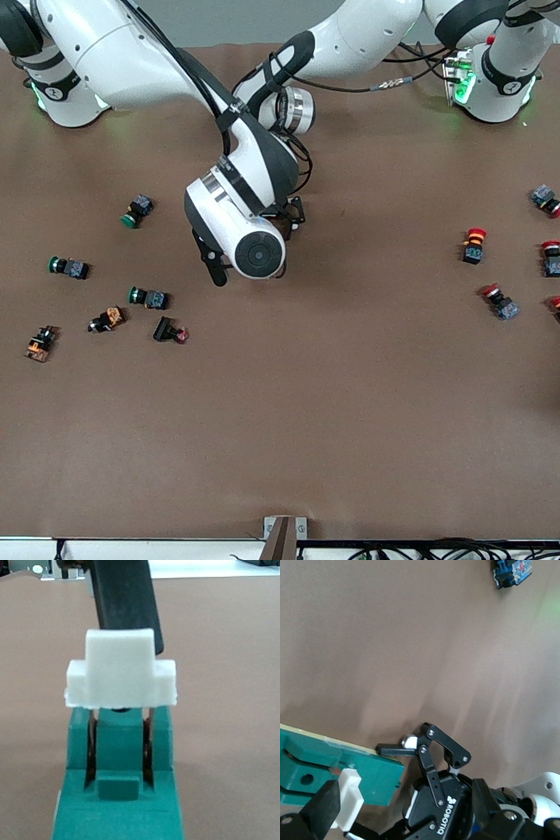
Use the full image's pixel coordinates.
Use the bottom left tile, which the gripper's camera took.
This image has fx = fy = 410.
> Figure out the length of the white lever at x=121, y=669. Use cm.
3.8
> Is the white lever at x=121, y=669's width under 6.2 cm?
yes
